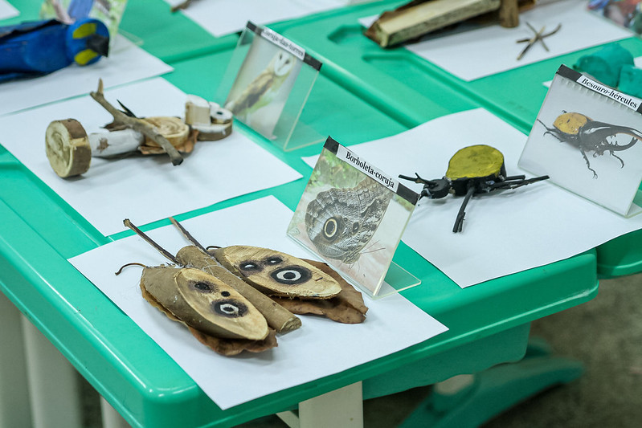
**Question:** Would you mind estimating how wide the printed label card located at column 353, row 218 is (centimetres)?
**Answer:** 11.1

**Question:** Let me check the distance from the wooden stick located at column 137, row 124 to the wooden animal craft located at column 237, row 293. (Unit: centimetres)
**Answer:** 30.7

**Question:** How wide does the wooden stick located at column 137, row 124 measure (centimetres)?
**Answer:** 1.2

